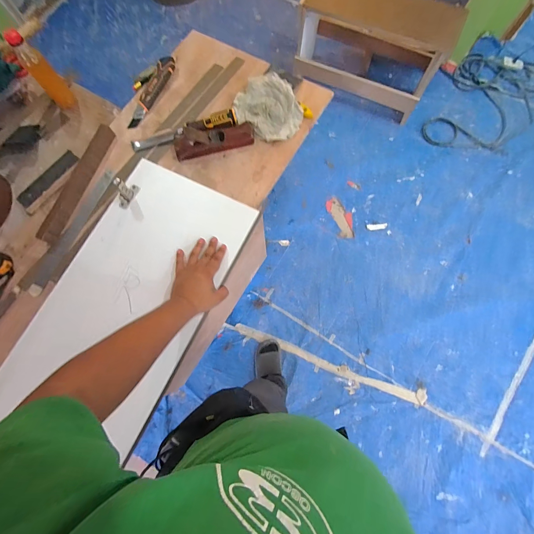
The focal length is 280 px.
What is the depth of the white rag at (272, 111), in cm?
71.5
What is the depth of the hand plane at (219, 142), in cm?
68.5
